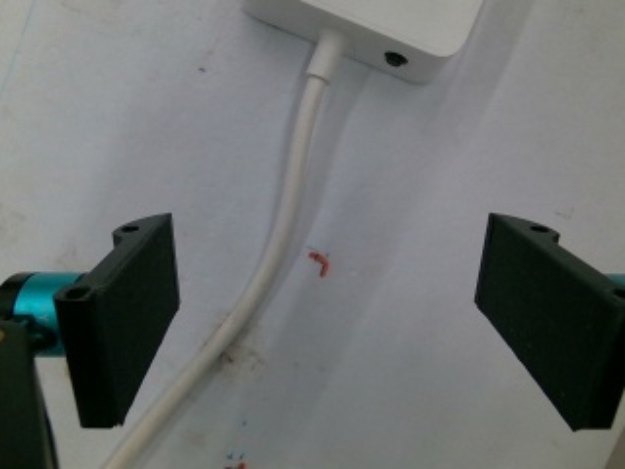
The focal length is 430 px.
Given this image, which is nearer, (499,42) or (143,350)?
(143,350)

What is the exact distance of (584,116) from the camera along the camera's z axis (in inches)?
6.98

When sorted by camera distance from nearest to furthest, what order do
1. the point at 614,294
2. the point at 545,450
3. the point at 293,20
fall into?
the point at 614,294 → the point at 293,20 → the point at 545,450

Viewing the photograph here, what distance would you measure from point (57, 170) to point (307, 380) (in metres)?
0.14

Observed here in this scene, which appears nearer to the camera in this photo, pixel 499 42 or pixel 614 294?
pixel 614 294

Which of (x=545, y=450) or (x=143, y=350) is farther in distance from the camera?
(x=545, y=450)

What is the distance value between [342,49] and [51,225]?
0.14 m

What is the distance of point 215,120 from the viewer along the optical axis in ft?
0.57

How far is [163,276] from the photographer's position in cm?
10.1

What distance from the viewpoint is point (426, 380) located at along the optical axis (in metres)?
0.18

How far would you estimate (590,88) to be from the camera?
0.18 meters

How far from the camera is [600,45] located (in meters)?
0.18

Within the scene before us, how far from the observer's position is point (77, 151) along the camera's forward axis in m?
0.17

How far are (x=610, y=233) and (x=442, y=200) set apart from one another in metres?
0.07

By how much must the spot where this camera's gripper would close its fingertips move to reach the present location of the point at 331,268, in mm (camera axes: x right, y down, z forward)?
(4, 7, 64)

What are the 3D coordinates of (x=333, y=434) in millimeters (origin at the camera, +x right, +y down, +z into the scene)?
(9, 86, 182)

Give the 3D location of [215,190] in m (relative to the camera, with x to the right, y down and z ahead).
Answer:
(-0.041, -0.018, 0.175)

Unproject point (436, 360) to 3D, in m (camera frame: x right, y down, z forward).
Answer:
(0.052, 0.053, 0.181)

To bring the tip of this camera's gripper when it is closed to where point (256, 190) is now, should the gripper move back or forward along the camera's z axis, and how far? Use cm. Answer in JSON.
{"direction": "forward", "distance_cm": 6.2}

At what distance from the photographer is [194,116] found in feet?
0.57

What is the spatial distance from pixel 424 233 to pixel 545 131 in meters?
0.06

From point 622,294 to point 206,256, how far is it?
14.2cm

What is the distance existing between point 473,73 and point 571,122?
45 mm

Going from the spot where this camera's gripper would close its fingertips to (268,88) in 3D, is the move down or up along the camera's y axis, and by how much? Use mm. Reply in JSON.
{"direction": "up", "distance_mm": 67}

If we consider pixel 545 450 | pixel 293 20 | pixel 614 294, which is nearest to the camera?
pixel 614 294

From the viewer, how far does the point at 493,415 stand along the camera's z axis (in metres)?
0.18

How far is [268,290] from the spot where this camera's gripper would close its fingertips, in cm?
6.8
